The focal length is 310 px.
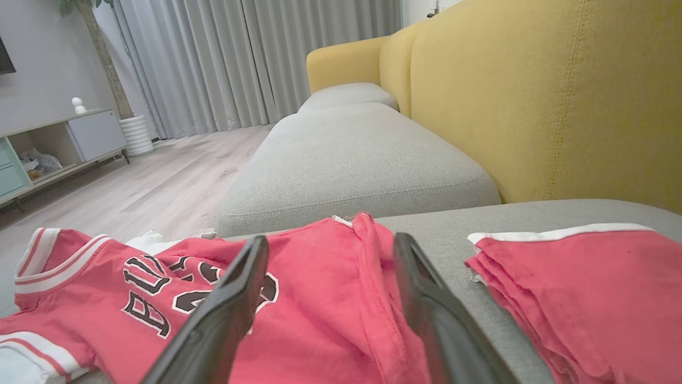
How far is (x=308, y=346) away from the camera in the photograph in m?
0.190

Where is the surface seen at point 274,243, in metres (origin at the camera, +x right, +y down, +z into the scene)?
(-0.060, 0.047, 0.272)

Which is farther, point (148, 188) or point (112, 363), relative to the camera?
point (148, 188)

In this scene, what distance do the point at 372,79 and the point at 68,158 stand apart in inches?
95.09

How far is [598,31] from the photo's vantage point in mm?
416

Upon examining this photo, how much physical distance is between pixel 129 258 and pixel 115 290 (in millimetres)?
35

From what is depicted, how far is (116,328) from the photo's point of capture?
22.3cm

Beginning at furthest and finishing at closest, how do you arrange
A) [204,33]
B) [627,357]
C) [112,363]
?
[204,33] > [112,363] > [627,357]

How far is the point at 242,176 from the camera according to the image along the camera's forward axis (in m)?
0.708

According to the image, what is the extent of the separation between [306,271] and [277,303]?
0.036 meters

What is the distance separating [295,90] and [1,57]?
2381mm

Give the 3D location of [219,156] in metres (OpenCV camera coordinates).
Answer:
(-0.963, -0.280, 2.436)

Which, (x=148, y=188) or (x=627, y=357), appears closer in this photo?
(x=627, y=357)

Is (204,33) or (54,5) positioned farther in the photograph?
(204,33)

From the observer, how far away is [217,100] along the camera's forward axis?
352.9 centimetres

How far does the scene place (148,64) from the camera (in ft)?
11.104

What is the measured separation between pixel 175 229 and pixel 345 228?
4.000ft

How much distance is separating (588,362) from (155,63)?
4.166 meters

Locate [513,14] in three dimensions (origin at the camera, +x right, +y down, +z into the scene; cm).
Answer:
(29.3, -30.1, 55.3)

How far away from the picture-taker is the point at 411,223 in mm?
372

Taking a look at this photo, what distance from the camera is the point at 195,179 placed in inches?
77.00

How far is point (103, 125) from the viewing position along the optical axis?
95.43 inches

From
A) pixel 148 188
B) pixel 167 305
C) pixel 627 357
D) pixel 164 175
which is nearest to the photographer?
pixel 627 357
